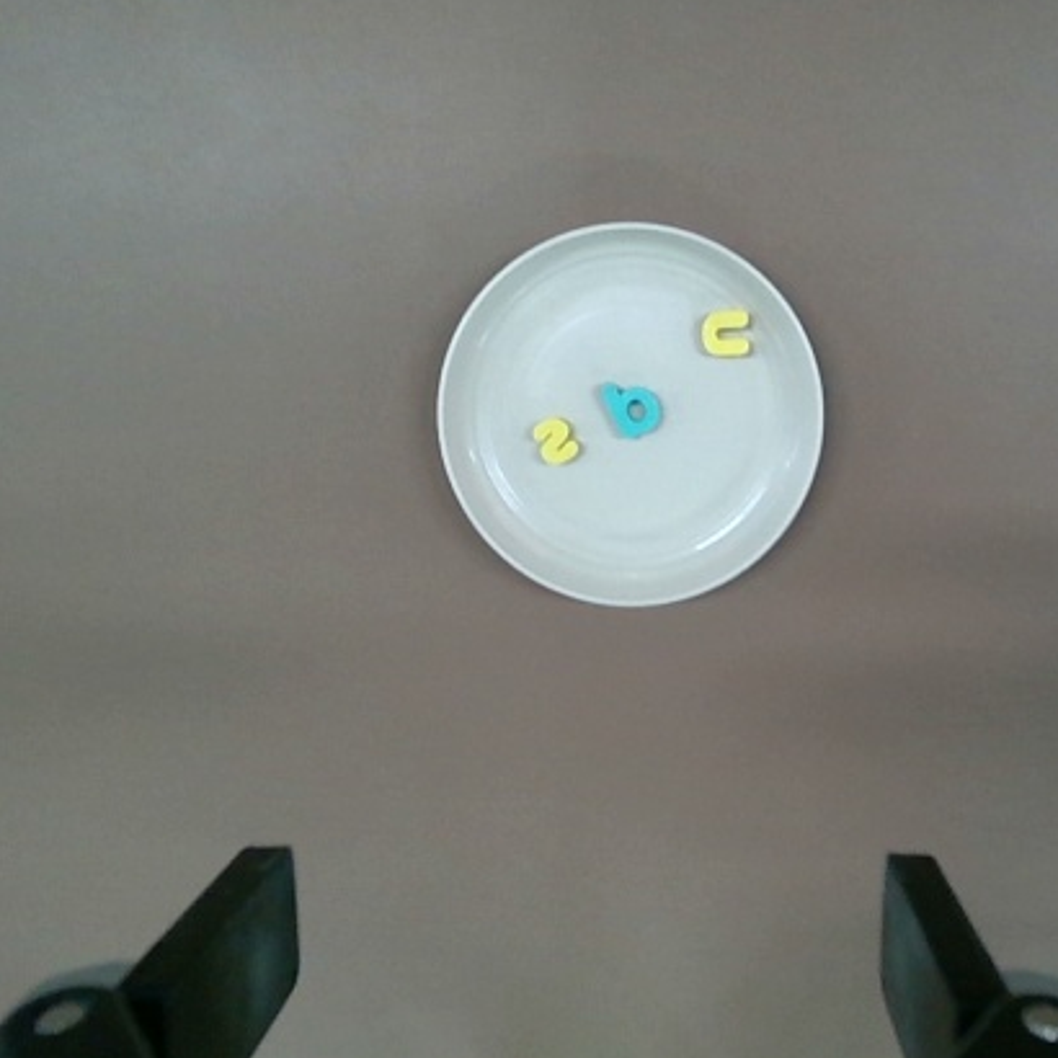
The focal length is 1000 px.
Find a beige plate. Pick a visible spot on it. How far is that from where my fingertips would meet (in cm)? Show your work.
Where the fingertips would meet: at (598, 876), depth ≈ 16.4 cm
Beige plate: at (659, 522), depth ≈ 54.5 cm
Ahead = object depth - fingertip depth = 54.5 - 16.4 = 38.1 cm
Right of the fingertips ≈ 0.8 cm
Down from the fingertips ≈ -5.4 cm
Distance = sqrt(ahead^2 + right^2 + down^2) = sqrt(38.1^2 + 0.8^2 + (-5.4)^2) = 38.5 cm
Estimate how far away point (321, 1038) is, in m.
0.622
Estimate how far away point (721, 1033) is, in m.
0.619
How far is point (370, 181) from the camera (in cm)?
51.2
